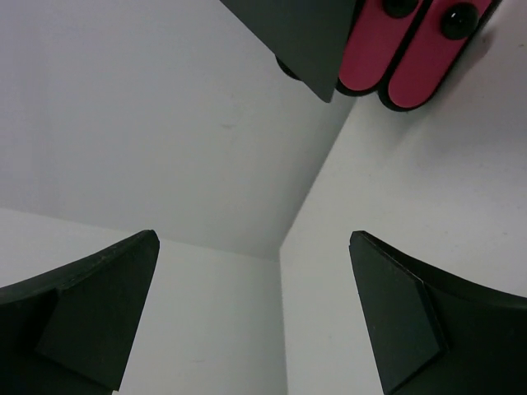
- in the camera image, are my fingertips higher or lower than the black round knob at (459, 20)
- The fingertips are lower in the camera image.
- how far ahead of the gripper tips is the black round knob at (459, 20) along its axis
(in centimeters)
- The black round knob at (459, 20) is 21.4 centimeters ahead.
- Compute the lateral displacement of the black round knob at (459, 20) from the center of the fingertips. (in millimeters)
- Estimate: 174 millimeters right.
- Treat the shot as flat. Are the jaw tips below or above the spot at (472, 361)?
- The jaw tips appear above the spot at (472, 361) in the shot.
